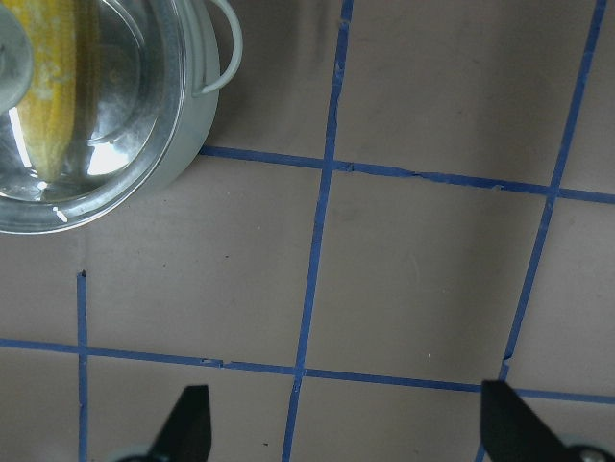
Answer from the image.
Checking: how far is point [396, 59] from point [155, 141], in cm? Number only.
24.2
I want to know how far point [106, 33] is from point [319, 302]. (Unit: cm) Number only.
32.5
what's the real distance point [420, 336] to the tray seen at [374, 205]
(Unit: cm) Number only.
Tray not found.
